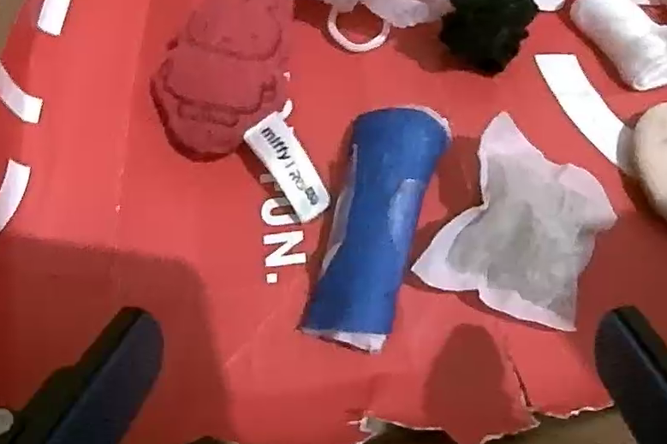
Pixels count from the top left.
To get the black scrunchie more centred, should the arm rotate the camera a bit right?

Yes

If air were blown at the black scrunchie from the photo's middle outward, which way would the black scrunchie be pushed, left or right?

Right

